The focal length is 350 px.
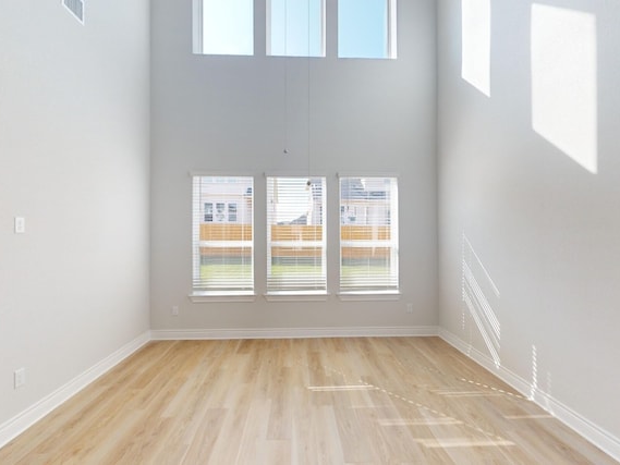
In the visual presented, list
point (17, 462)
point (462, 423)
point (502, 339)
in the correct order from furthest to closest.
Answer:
point (502, 339)
point (462, 423)
point (17, 462)

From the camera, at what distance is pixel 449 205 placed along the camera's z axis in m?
4.45

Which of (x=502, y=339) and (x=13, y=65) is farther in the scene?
(x=502, y=339)

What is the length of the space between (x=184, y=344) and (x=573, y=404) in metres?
3.92

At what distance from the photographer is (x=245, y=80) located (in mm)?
4660

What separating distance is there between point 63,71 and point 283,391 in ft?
10.8

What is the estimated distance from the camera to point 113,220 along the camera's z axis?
3.73 m

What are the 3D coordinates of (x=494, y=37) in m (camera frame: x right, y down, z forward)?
(1.80, -1.91, 3.46)

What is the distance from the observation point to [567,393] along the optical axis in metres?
2.56

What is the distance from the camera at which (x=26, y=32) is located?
2507 mm

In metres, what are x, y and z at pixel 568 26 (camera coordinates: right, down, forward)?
(1.87, -1.50, 2.56)

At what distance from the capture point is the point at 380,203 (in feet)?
15.9

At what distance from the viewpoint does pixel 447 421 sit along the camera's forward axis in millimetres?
2564

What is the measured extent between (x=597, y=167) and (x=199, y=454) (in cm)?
314

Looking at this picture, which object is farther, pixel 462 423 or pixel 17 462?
pixel 462 423

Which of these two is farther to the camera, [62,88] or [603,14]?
[62,88]

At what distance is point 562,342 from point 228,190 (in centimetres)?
388

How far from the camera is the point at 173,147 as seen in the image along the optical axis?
15.1 ft

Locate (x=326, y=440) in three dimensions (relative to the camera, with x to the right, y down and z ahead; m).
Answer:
(0.11, 1.38, 2.33)

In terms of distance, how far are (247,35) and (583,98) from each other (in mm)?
3978

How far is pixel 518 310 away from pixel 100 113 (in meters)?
4.33

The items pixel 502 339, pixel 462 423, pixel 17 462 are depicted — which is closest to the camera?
pixel 17 462

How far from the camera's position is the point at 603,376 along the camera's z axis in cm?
226
